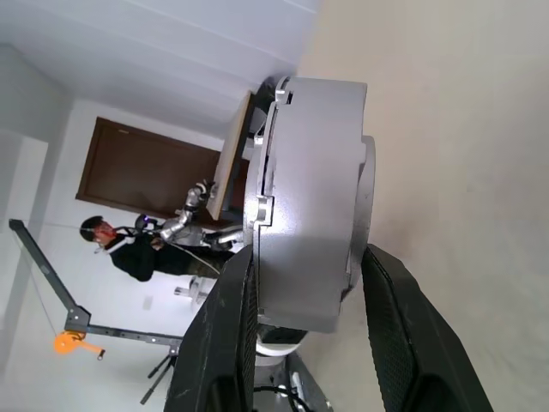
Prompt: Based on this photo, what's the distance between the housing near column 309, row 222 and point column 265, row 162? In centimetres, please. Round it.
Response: 2 centimetres

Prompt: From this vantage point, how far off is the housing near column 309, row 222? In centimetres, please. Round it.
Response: 9 centimetres

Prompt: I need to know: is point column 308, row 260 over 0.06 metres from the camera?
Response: Yes

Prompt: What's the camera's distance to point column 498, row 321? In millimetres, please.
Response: 173 millimetres

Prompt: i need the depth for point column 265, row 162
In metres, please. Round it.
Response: 0.09 metres

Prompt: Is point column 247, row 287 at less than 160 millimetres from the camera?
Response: Yes

